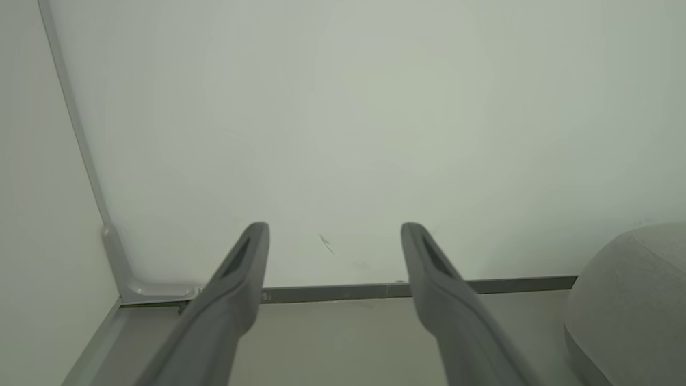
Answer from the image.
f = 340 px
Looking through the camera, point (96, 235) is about 68.4 cm away.
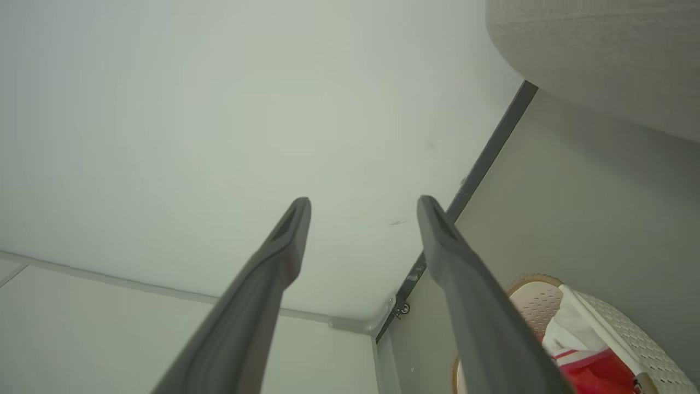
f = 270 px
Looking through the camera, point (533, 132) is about 66.9 cm away.
